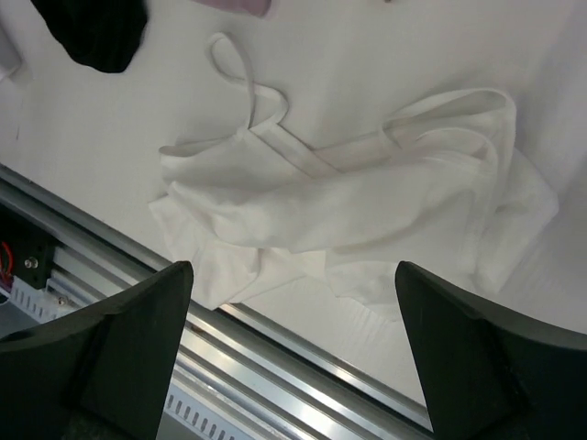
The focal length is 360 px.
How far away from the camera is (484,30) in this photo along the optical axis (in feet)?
0.73

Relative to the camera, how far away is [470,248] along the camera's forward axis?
225 mm

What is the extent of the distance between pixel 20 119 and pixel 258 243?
0.32m

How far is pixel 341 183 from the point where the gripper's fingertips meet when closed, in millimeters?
99

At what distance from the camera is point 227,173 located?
29.9cm

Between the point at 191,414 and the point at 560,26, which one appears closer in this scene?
the point at 560,26

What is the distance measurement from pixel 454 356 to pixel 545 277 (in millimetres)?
185

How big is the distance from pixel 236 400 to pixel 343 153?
0.26 m

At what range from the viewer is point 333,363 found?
305 millimetres

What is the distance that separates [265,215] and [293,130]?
0.260ft

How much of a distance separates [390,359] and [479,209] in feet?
0.45

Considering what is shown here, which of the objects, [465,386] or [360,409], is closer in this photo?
[465,386]

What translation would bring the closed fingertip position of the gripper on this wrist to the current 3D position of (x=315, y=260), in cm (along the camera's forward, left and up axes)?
(14.1, -1.7, -1.0)

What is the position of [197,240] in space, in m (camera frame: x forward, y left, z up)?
(0.328, 0.091, -0.015)

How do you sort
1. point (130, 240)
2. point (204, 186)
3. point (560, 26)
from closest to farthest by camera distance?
point (560, 26) < point (204, 186) < point (130, 240)

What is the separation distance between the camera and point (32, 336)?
7.6 cm

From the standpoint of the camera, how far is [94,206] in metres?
0.36

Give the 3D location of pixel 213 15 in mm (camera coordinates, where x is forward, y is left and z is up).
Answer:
(283, 67, 166)

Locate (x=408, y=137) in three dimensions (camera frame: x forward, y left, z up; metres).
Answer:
(0.251, -0.078, 0.061)

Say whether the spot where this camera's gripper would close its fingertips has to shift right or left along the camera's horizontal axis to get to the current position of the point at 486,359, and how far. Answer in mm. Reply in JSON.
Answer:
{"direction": "right", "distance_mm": 45}

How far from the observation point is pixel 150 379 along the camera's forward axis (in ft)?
0.36

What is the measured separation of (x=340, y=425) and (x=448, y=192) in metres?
0.22

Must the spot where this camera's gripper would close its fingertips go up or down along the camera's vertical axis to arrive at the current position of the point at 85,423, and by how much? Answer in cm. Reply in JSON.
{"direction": "down", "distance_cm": 2.3}

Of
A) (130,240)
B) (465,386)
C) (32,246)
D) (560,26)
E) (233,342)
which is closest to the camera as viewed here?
(465,386)

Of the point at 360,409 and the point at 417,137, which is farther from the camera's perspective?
the point at 360,409

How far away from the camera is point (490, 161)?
21.9cm

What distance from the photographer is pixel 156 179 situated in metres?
0.33
